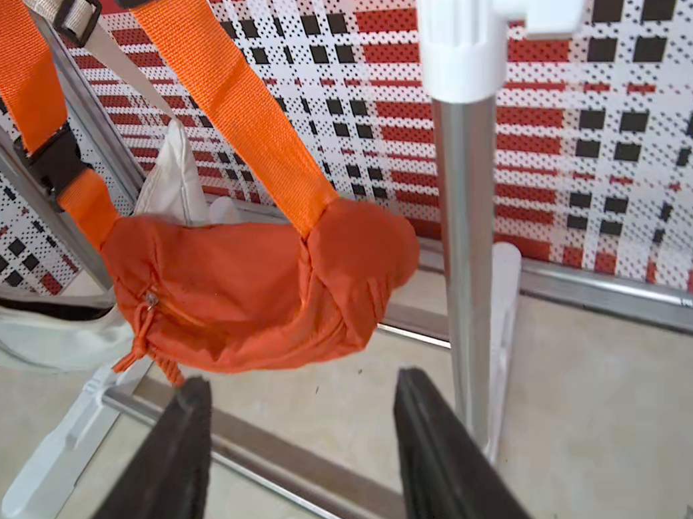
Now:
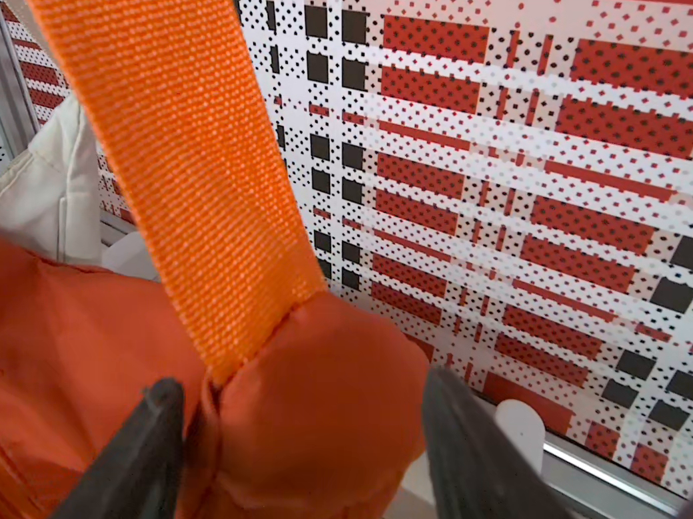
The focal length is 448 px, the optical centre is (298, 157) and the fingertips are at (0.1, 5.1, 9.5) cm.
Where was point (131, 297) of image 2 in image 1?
[242, 234]
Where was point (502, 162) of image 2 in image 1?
[456, 88]
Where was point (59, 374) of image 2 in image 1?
[217, 281]
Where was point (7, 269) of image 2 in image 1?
[169, 235]
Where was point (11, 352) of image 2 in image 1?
[188, 277]
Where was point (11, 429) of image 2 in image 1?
[204, 310]
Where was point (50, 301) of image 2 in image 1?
[198, 247]
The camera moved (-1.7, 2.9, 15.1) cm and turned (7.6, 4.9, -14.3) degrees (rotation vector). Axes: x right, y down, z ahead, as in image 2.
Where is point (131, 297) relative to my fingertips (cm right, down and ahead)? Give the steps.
In image 1: (242, 234)
Lens distortion: small
Without the rotation = (242, 234) rotated by (-7.6, -4.9, 14.3) degrees = (175, 276)
Disparity in x = 175 - 131 = 44 px
Pixels from centre = 175 - 298 = -123 px
Depth = (focal length * move right - pixels from centre * move ahead) / disparity = (448 * (-1.7) - (-123) * 15.1) / 44 = (-761.6 - (-1857.3)) / 44 = 1095.7 / 44 = 24.9 cm
Right of the camera ≈ -9.3 cm
Down from the camera ≈ 7.3 cm
From the fingertips = (right, down, depth) - fingertips = (-9.3, 7.3, 24.9) - (0.1, 5.1, 9.5) = (-9.4, 2.2, 15.4) cm
Between the fingers? no
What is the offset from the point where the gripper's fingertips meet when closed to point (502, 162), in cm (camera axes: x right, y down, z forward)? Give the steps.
In image 1: (456, 88)
Lens distortion: small
Without the rotation = (456, 88) rotated by (-7.6, -4.9, 14.3) degrees = (418, 183)
Disparity in x = 418 - 502 = -84 px
Pixels from centre = 418 - 298 = 120 px
Depth = (focal length * move right - pixels from centre * move ahead) / disparity = (448 * (-1.7) - 120 * 15.1) / (-84) = (-761.6 - 1812) / (-84) = -2573.6 / (-84) = 30.6 cm
Right of the camera = (x - centre x) * depth / focal length = (502 - 298) * 30.6 / 448 = 13.9 cm
Down from the camera = (y - centre y) * depth / focal length = (162 - 157) * 30.6 / 448 = 0.3 cm
From the fingertips = (right, down, depth) - fingertips = (13.9, 0.3, 30.6) - (0.1, 5.1, 9.5) = (13.8, -4.8, 21.1) cm
Between the fingers? no
